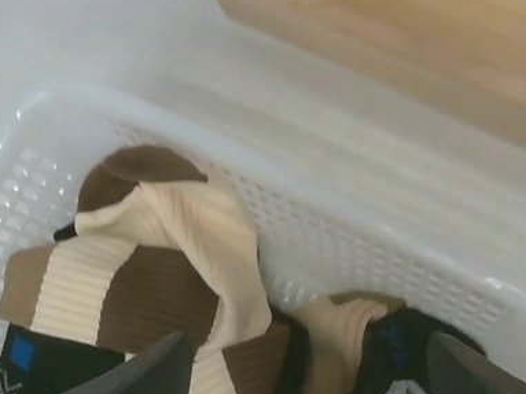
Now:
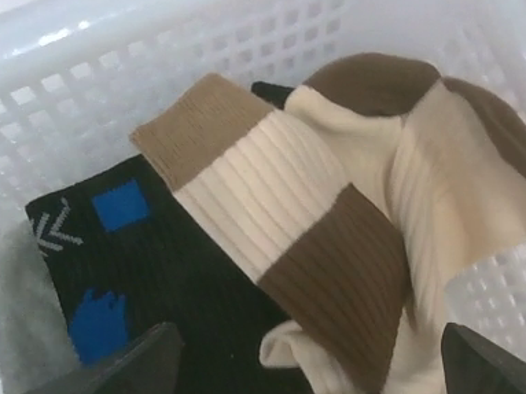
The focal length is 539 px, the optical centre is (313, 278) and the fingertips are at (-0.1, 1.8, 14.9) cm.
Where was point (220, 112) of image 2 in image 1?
[27, 269]
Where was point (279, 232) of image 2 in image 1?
[92, 308]
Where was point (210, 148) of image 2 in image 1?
[33, 292]
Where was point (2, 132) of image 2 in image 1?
out of view
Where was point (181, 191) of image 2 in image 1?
[33, 324]
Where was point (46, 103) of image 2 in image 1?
out of view
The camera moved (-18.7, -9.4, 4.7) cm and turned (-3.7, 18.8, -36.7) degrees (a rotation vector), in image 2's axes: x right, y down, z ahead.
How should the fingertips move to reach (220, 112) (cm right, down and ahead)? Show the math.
Match in image 1: (27, 269)
Lens distortion: small
Without the rotation = (27, 269) rotated by (3.7, -18.8, 36.7) degrees = (-151, -54)
Disparity in x = -151 - 220 = -371 px
Pixels from centre = -151 - 313 = -464 px
Depth = (focal length · move right - pixels from centre · move ahead) / disparity = (539 · (-18.7) - (-464) · 4.7) / (-371) = (-10079.3 - (-2180.8)) / (-371) = -7898.5 / (-371) = 21.3 cm
Right of the camera = (x - centre x) · depth / focal length = (220 - 313) · 21.3 / 539 = -3.7 cm
Down from the camera = (y - centre y) · depth / focal length = (112 - 278) · 21.3 / 539 = -6.6 cm
Offset = (right, down, depth) - fingertips = (-3.7, -6.6, 21.3) - (-0.1, 1.8, 14.9) = (-3.6, -8.4, 6.4) cm
Between the fingers? no
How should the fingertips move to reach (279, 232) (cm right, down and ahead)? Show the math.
Match in image 1: (92, 308)
Lens distortion: small
Without the rotation = (92, 308) rotated by (3.7, -18.8, 36.7) degrees = (-99, 45)
Disparity in x = -99 - 279 = -378 px
Pixels from centre = -99 - 313 = -412 px
Depth = (focal length · move right - pixels from centre · move ahead) / disparity = (539 · (-18.7) - (-412) · 4.7) / (-378) = (-10079.3 - (-1936.4)) / (-378) = -8142.9 / (-378) = 21.5 cm
Right of the camera = (x - centre x) · depth / focal length = (279 - 313) · 21.5 / 539 = -1.4 cm
Down from the camera = (y - centre y) · depth / focal length = (232 - 278) · 21.5 / 539 = -1.8 cm
Offset = (right, down, depth) - fingertips = (-1.4, -1.8, 21.5) - (-0.1, 1.8, 14.9) = (-1.3, -3.6, 6.6) cm
Between the fingers? no
